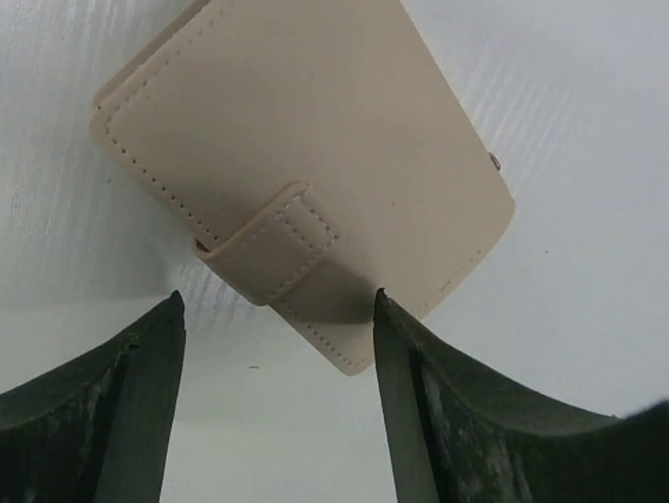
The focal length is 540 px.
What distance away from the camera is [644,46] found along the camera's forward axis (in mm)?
185

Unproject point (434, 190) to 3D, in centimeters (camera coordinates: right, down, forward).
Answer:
(2.7, -1.7, 15.1)

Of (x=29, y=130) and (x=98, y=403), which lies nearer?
(x=98, y=403)

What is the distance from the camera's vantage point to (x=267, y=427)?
0.647 feet

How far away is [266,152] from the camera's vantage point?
0.412ft

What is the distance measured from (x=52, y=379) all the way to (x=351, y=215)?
81 millimetres

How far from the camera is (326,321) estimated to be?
15.4 centimetres

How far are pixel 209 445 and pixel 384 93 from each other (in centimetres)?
13.5

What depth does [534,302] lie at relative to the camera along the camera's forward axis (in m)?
0.221

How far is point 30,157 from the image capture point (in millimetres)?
129

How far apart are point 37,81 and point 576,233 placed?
18.9 centimetres

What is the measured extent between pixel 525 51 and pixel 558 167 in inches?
1.80

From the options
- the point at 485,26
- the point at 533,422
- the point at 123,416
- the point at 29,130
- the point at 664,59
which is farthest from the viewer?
the point at 664,59

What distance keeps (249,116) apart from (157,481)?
0.274 feet

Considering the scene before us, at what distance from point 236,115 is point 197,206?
0.075ft

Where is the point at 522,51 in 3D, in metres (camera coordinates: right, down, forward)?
(0.058, -0.062, 0.169)

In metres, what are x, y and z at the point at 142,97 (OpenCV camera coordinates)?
(-0.040, -0.032, 0.109)

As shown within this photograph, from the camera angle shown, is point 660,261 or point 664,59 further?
point 660,261

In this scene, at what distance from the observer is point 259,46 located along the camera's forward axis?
0.114 meters

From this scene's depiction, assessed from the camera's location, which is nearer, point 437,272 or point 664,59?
point 437,272

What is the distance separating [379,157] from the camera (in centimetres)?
13.9

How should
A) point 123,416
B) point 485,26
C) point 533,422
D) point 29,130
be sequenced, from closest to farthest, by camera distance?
1. point 533,422
2. point 123,416
3. point 29,130
4. point 485,26

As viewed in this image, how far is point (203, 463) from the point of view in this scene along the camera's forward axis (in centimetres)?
19.3
